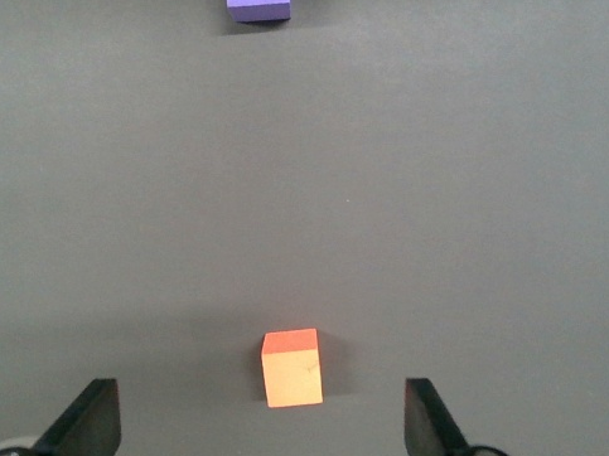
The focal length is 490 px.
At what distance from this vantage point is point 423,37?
0.525 meters

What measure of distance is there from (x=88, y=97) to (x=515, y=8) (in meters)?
0.473

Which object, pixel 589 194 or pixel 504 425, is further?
pixel 504 425

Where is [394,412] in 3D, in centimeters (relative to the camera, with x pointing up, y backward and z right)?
(-22.6, -60.1, 10.9)

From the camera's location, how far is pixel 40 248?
0.563 metres

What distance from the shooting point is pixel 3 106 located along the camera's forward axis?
534 mm

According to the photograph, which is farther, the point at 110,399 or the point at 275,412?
the point at 275,412

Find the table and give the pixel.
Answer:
(262, 417)

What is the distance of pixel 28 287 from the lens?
571mm

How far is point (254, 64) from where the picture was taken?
52.9 centimetres

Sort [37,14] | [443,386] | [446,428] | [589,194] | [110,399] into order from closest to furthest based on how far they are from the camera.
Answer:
[446,428] → [110,399] → [37,14] → [589,194] → [443,386]

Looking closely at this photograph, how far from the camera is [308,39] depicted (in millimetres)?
525

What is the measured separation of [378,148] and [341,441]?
362 mm

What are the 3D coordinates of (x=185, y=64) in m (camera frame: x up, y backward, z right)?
(0.180, -0.528, -0.131)

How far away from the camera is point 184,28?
522 mm

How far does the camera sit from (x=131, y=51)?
1.723ft

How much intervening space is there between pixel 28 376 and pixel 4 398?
0.046m

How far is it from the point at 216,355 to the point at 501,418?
355 mm
